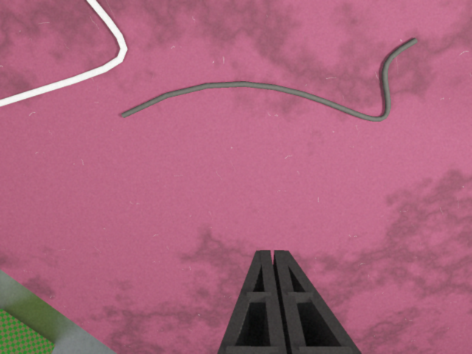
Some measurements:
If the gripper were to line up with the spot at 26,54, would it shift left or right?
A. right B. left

B

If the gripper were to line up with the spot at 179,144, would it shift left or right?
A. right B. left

B

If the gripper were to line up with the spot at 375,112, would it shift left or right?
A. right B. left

A

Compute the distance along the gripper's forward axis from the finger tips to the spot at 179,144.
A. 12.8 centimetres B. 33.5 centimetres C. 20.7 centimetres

C

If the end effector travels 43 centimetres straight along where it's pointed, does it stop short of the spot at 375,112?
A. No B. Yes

A

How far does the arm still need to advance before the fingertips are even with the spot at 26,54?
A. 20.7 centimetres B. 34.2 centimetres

A

